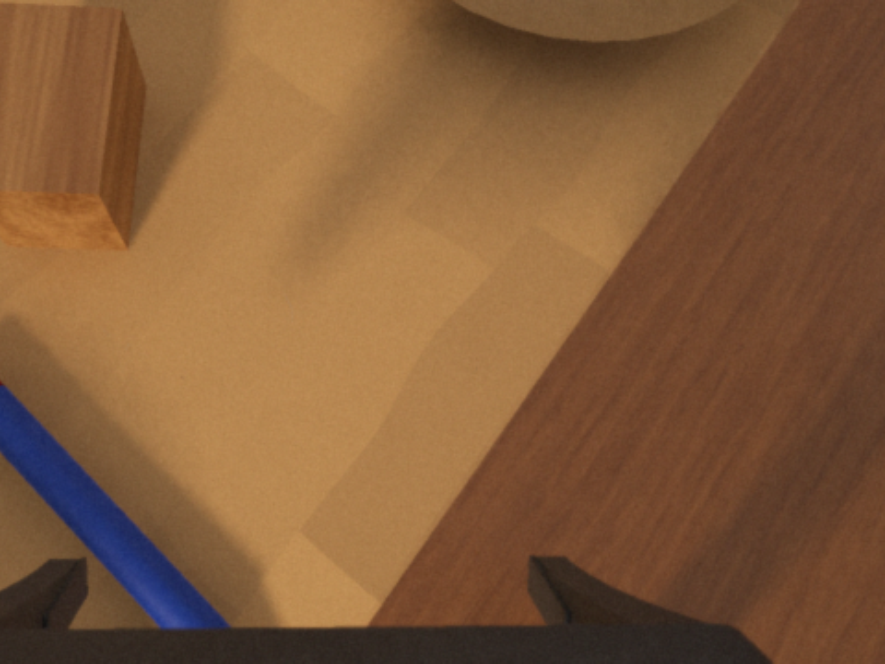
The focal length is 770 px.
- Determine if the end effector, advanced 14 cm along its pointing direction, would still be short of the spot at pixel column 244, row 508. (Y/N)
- N
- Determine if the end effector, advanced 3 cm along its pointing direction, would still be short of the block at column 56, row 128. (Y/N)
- Y
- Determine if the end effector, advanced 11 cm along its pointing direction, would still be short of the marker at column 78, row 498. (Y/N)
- N
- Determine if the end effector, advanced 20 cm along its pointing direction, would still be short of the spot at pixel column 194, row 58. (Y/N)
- N
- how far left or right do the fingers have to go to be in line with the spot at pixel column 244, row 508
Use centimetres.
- 2 cm left to line up with the spot at pixel column 244, row 508.
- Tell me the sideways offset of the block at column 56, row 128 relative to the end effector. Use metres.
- Should be 0.07 m left.
